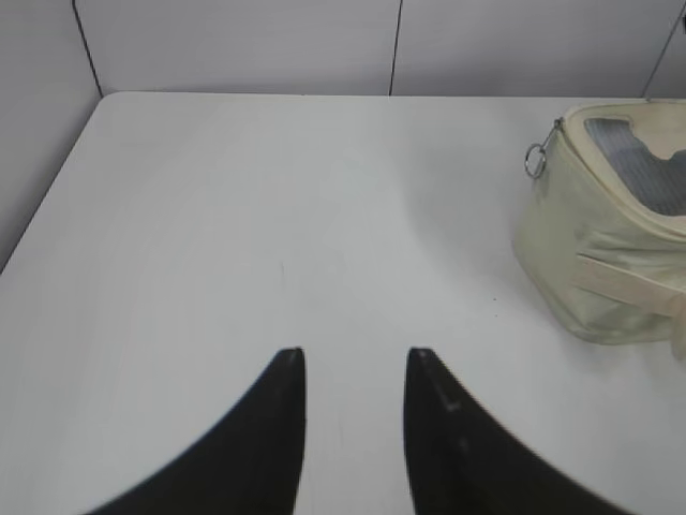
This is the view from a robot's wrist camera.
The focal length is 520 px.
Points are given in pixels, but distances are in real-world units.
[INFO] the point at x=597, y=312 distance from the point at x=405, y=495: 8 inches
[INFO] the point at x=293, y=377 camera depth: 4 inches
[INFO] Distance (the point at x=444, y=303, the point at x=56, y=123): 17 inches
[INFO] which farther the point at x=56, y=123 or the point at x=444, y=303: the point at x=56, y=123
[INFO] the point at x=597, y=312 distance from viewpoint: 15 inches
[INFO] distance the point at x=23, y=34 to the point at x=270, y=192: 11 inches
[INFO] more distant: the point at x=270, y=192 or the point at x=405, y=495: the point at x=270, y=192
